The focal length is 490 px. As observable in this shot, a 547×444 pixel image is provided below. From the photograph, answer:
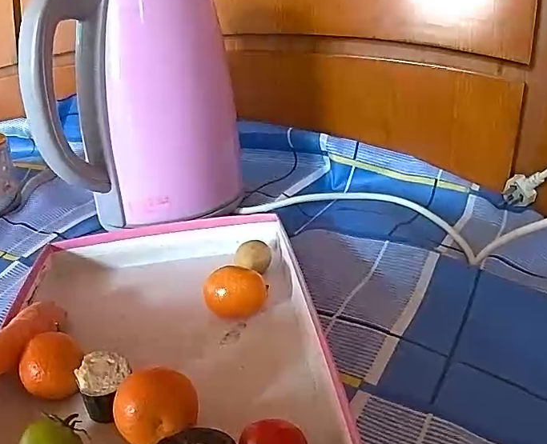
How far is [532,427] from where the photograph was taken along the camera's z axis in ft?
0.74

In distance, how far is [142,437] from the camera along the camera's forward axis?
0.649ft

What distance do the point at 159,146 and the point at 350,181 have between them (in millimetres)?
221

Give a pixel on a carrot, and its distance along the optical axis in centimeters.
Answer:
(11, 338), 24.0 centimeters

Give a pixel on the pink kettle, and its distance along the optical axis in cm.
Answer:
(158, 106), 38.1 cm

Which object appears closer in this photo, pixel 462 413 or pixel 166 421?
pixel 166 421

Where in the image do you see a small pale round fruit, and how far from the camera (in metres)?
(254, 256), 0.344 metres

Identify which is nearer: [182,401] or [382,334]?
[182,401]

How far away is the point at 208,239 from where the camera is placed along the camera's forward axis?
1.241 feet

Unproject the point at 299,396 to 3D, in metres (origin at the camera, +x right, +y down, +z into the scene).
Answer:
(0.013, 0.089, 0.242)

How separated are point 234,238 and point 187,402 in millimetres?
185

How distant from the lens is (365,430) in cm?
22.7

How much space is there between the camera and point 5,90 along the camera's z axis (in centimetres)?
79.3

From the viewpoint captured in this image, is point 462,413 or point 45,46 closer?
point 462,413

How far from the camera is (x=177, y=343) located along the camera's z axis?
28.5 cm

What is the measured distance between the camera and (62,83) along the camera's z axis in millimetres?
732

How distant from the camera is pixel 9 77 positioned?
2.538 ft

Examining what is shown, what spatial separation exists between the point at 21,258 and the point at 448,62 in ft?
1.49

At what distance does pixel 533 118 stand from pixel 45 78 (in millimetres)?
434

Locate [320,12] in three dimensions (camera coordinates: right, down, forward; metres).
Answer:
(0.046, -0.236, 0.509)
